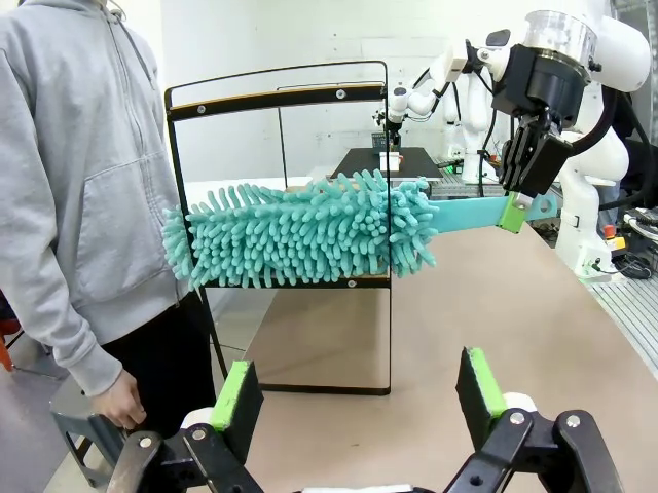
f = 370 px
Which one is closer to the lens, the shelf at pixel (x=278, y=98) or the grey hoodie at pixel (x=83, y=185), in this image? Answer: The shelf
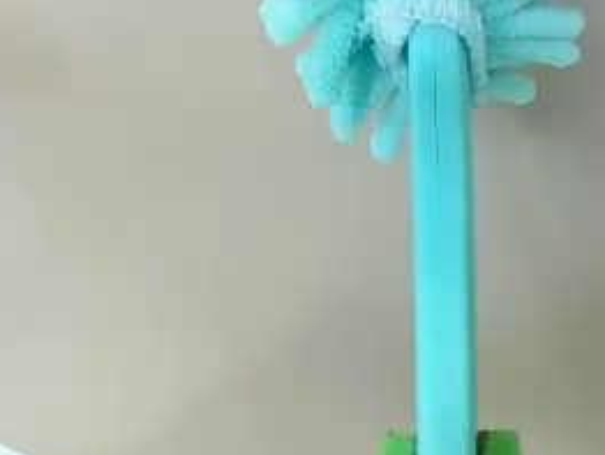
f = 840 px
Which one is closer to the lens, the surface at (x=109, y=118) or the surface at (x=437, y=75), in this image? Answer: The surface at (x=437, y=75)
